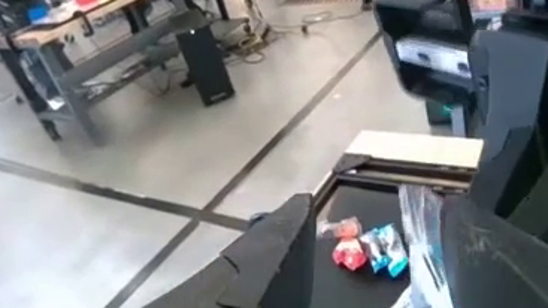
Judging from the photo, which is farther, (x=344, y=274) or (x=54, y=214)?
(x=54, y=214)

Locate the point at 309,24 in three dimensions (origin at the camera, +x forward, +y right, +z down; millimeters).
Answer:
(4621, 355, -1249)

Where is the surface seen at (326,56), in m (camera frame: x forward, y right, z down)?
(3.860, 0.429, -0.791)

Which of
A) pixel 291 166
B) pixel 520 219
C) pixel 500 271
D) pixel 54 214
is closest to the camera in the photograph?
pixel 500 271

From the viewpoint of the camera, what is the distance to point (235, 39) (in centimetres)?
458.4

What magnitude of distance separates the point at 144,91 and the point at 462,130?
311.3 centimetres

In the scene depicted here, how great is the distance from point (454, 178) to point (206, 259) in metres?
1.643

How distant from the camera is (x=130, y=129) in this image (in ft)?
12.504

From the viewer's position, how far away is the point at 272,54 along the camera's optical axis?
4241 millimetres

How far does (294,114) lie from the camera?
10.551 ft

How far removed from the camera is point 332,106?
3.130m

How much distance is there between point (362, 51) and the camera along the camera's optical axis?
3747mm

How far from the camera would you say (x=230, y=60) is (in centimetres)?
444.7

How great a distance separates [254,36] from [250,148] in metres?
1.843

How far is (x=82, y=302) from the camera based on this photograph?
230.4cm

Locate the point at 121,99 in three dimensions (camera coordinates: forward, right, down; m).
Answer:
(4.348, -1.289, -0.475)

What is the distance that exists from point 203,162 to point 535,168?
116.47 inches

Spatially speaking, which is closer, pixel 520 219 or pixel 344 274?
pixel 520 219

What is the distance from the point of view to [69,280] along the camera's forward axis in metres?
2.479

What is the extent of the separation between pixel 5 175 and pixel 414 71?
13.406ft

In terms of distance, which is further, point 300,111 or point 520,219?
point 300,111

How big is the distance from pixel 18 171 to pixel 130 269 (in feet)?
6.098

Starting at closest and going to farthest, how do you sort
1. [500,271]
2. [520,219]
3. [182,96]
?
1. [500,271]
2. [520,219]
3. [182,96]
